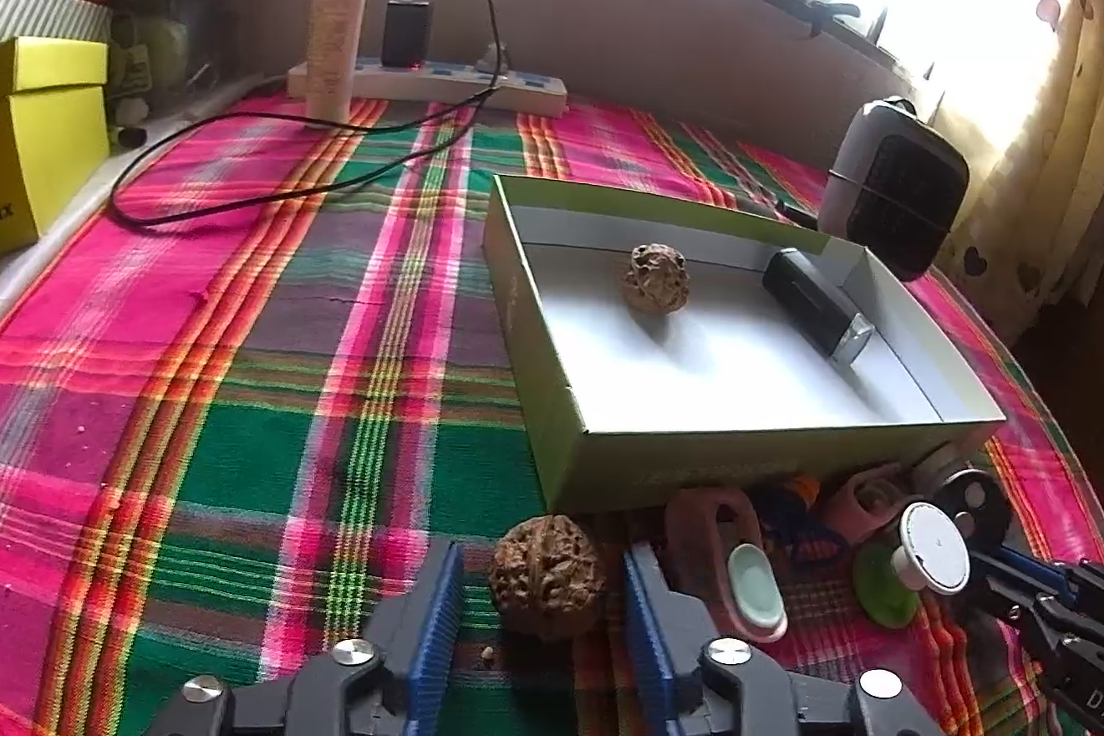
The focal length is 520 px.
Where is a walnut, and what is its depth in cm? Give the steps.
Location: (654, 278)
Edges: (656, 243), (656, 317)
Size in the image = 317 - 243 = 74 px
Real size ≈ 3.1 cm
Depth = focal length · real size / size in the image = 520 · 3.1 / 74 = 21.8 cm
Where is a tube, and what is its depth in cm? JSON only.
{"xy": [339, 30], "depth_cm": 25.5}
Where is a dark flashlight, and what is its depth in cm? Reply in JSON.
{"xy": [816, 306], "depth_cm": 22.8}
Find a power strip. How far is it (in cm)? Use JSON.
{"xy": [431, 84], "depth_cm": 37.0}
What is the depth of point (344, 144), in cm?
28.8
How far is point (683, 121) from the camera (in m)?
0.522
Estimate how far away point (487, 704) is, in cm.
10.7
